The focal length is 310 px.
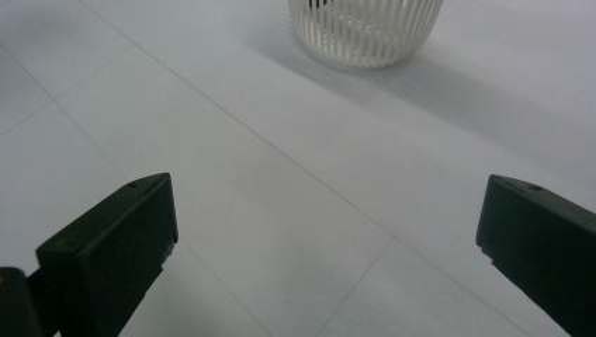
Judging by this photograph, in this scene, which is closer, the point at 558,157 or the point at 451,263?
the point at 451,263

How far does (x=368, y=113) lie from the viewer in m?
0.238

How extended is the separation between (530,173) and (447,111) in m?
0.069

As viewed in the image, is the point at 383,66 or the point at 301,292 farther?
the point at 383,66

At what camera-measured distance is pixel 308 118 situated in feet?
0.791

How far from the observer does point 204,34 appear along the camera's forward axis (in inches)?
12.02

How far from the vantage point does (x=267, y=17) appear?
30.8 cm

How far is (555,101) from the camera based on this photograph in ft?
0.741

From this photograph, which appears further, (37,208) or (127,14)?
(127,14)

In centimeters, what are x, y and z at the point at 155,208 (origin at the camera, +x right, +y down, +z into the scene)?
(-3.7, 1.0, 7.9)

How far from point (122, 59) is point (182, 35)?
0.062 meters

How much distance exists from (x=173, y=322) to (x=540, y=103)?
296 millimetres

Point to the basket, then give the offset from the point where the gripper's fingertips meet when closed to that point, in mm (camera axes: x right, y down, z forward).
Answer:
[364, 32], offset (41, -108, 111)

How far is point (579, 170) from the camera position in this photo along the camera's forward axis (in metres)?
0.199

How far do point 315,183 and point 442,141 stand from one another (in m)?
0.097

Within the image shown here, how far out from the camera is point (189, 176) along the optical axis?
227mm

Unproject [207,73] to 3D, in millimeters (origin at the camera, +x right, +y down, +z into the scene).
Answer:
(-82, -87, 278)

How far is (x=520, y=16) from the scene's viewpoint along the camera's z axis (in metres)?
0.272
